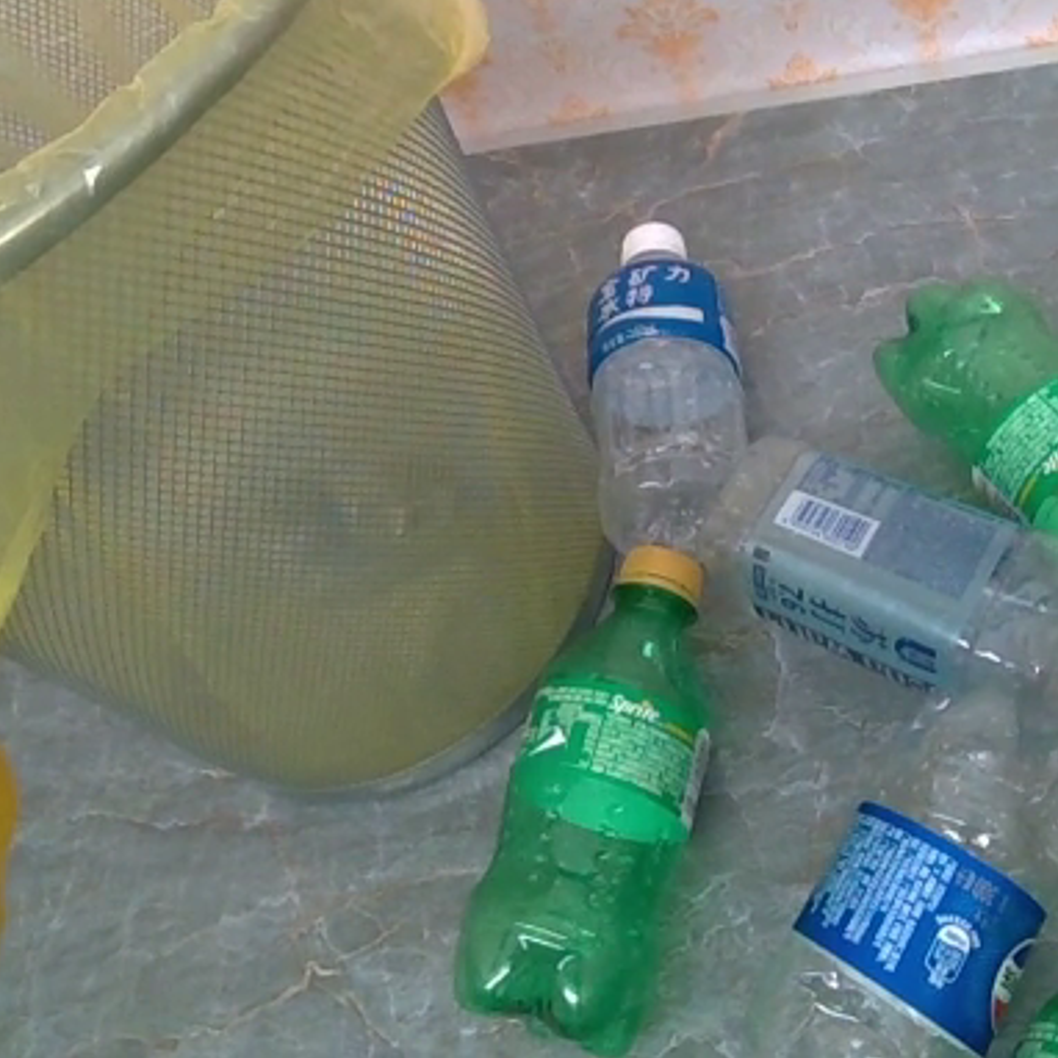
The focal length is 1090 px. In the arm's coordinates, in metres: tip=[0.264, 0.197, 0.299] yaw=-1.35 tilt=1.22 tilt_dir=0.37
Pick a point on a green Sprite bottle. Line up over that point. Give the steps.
Green Sprite bottle: pixel (558, 948)
Going straight down, the gripper lands: below the picture
Gap right in the picture ≈ -0.092 m
Gap up in the picture ≈ 0.053 m
Picture right, in the arm's axes = (cos(yaw), sin(yaw)) = (cos(-1.35), sin(-1.35)) = (0.219, -0.976)
Picture up, in the arm's axes = (-sin(yaw), cos(yaw)) = (0.976, 0.219)
Move = gap right × picture right + gap up × picture up = -0.092 × (0.219, -0.976) + 0.053 × (0.976, 0.219) = (0.032, 0.101) m
Goal = tip + move = (0.264, 0.197) + (0.032, 0.101) = (0.296, 0.298) m
Length of the move = √(0.032² + 0.101²) = 0.106 m
Already lined up (within 0.02 m)? 0.106 ≥ 0.02, so no
